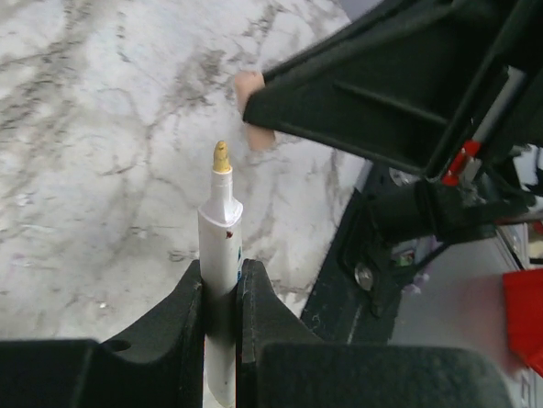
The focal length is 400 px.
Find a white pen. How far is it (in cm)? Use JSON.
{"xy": [221, 209], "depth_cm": 10.3}
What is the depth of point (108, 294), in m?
0.24
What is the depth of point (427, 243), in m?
0.52
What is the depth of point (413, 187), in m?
0.42
